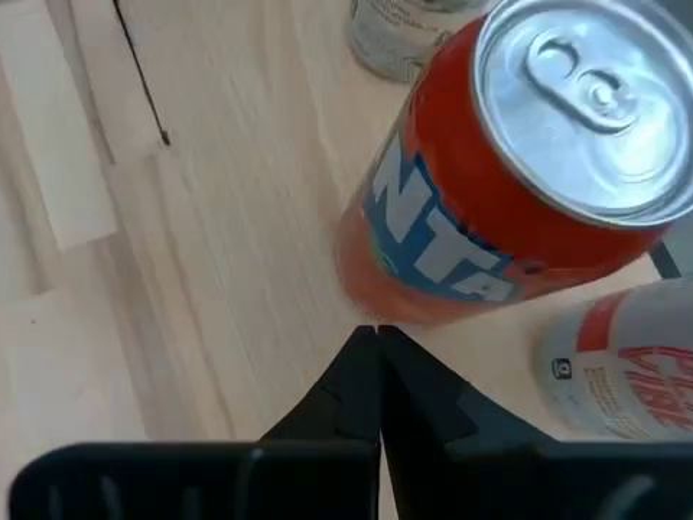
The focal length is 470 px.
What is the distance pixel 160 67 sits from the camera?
0.21 metres

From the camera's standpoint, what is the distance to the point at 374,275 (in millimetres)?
165

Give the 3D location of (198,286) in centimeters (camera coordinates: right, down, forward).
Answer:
(-10.5, 1.9, 33.1)

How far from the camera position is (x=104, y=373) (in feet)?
1.00

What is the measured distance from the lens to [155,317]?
320mm

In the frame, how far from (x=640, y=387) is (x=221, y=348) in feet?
0.82

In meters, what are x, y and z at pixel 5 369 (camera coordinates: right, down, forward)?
(-0.219, 0.070, 0.294)

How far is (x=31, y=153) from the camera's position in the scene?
332 millimetres

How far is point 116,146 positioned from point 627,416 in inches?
13.95

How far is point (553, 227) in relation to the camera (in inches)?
4.06

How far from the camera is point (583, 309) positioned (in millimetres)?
189

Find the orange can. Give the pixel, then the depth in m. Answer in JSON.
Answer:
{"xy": [513, 188], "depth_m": 0.102}

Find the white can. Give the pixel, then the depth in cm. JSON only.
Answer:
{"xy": [687, 360], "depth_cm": 13.3}

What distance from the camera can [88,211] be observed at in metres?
0.33

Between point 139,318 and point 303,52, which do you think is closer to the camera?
point 303,52

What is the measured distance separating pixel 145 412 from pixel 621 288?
0.948 feet

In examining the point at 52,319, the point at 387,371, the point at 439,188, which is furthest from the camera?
the point at 52,319

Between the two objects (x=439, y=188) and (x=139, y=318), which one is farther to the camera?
(x=139, y=318)

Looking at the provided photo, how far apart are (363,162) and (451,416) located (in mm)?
168
